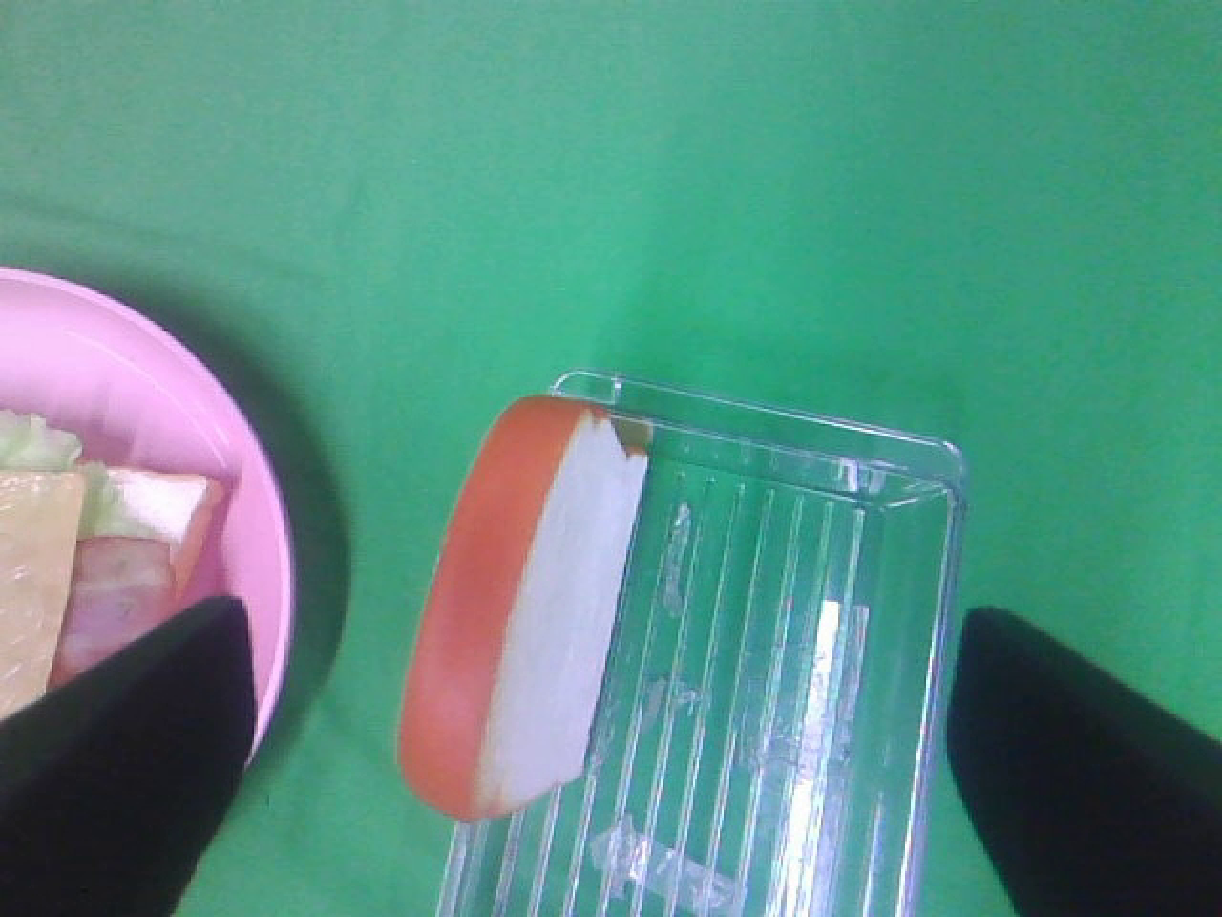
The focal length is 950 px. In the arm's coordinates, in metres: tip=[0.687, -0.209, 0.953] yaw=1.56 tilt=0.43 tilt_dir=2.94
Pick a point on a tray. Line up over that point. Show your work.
Tray: pixel (757, 778)
Spot straight below the gripper: (563, 582)
Offset right in the picture ~ 0.073 m
Offset up in the picture ~ -0.077 m
Picture right, in the arm's axes = (cos(yaw), sin(yaw)) = (cos(1.56), sin(1.56)) = (0.011, 1.000)
Picture up, in the arm's axes = (-sin(yaw), cos(yaw)) = (-1.000, 0.011)
Move = offset right * picture right + offset up * picture up = 0.073 * (0.011, 1.000) + (-0.077) * (-1.000, 0.011) = (0.078, 0.072) m
New position = tip + move = (0.687, -0.209) + (0.078, 0.072) = (0.765, -0.137) m
Length of the move = sqrt(0.078**2 + 0.072**2) = 0.106 m
Lined up to begin with (within 0.02 m)? 0.106 >= 0.02, so no
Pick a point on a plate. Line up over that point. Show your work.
Plate: pixel (86, 363)
Spot straight below the gripper: (563, 582)
Offset right in the picture ~ -0.154 m
Offset up in the picture ~ 0.062 m
Picture right, in the arm's axes = (cos(yaw), sin(yaw)) = (cos(1.56), sin(1.56)) = (0.011, 1.000)
Picture up, in the arm's axes = (-sin(yaw), cos(yaw)) = (-1.000, 0.011)
Move = offset right * picture right + offset up * picture up = -0.154 * (0.011, 1.000) + 0.062 * (-1.000, 0.011) = (-0.064, -0.153) m
New position = tip + move = (0.687, -0.209) + (-0.064, -0.153) = (0.623, -0.362) m
Length of the move = sqrt((-0.064)**2 + (-0.153)**2) = 0.166 m
Lined up to begin with (within 0.02 m)? 0.166 >= 0.02, so no
